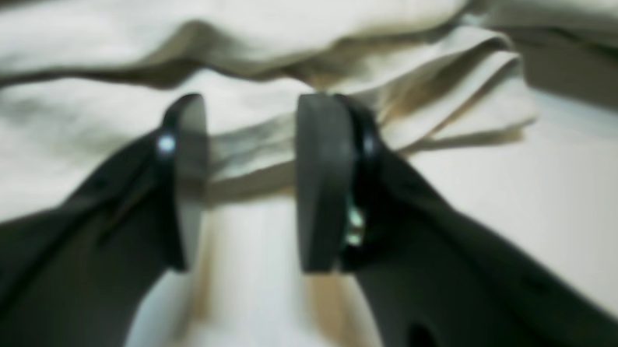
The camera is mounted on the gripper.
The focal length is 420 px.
**Question:** What's the distance to the spot at [605, 108] from the camera position?
**Answer:** 21.4cm

**Question:** What's the distance to the spot at [506, 76] from the camera position?
**Answer:** 18.2cm

**Question:** What's the distance to the spot at [237, 93] from the camera position?
**Answer:** 13.3cm

**Question:** What's the distance to the spot at [48, 64] from the camera position?
**Answer:** 10.9cm

**Question:** What's the distance to the spot at [65, 220] from the camera position?
**Answer:** 6.7cm

**Question:** What's the distance to the spot at [542, 18] from the camera position?
**Answer:** 18.2cm

**Question:** What distance is the spot at [399, 50] from the camera at?
**Answer:** 16.3cm

